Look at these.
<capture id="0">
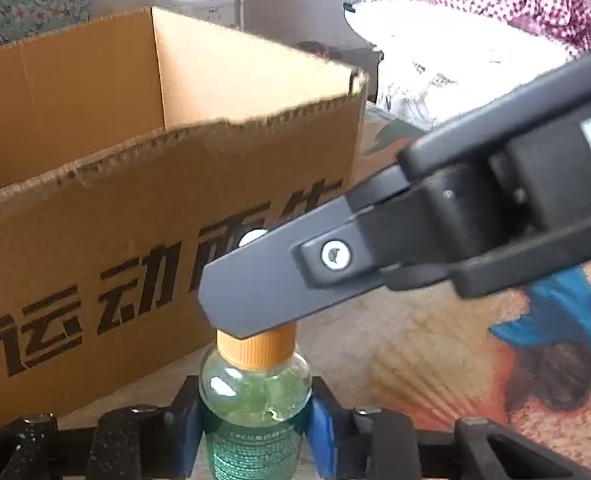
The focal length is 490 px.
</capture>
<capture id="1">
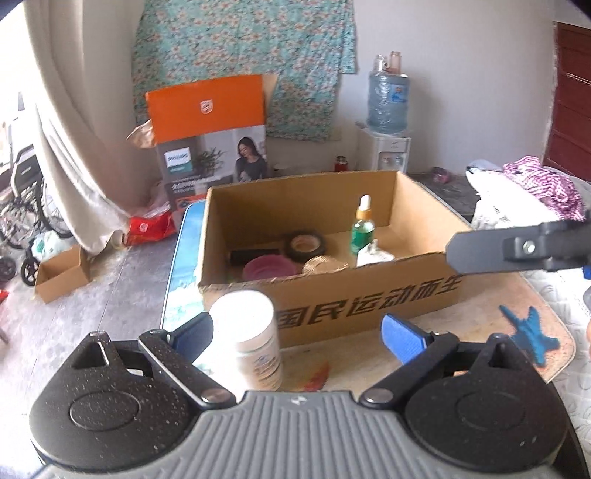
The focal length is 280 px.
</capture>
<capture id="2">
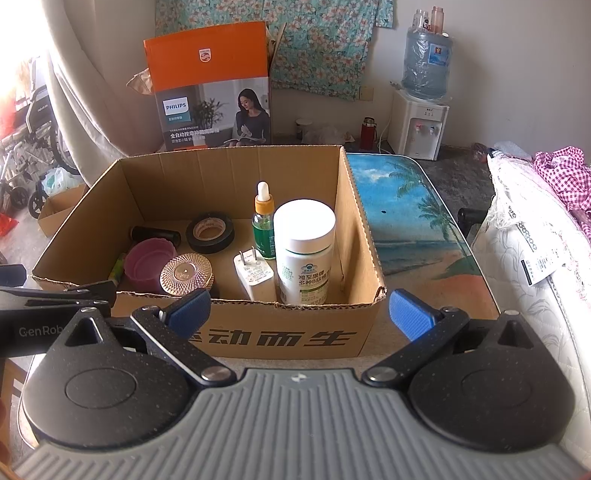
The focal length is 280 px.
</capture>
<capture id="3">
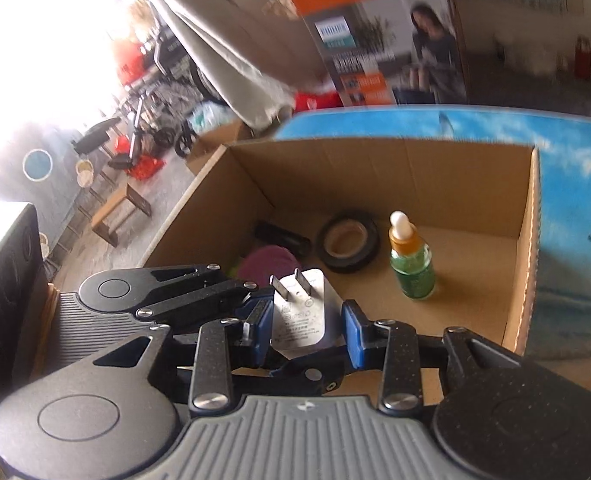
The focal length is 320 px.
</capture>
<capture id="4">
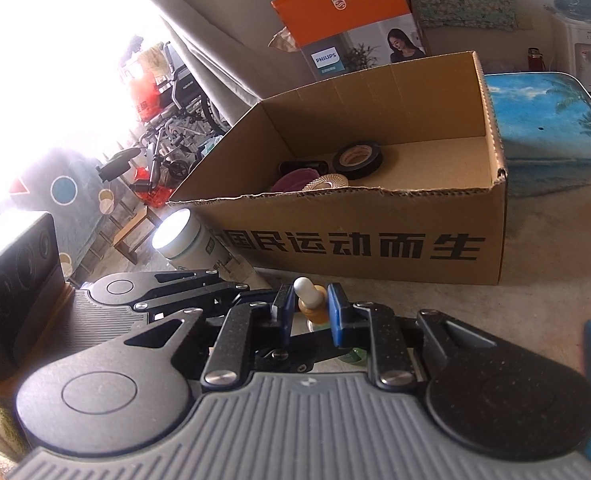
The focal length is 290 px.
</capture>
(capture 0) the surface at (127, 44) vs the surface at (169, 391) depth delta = 13 centimetres
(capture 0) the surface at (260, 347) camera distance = 12 centimetres
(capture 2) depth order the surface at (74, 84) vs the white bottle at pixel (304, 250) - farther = the surface at (74, 84)
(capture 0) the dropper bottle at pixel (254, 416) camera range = 12 centimetres
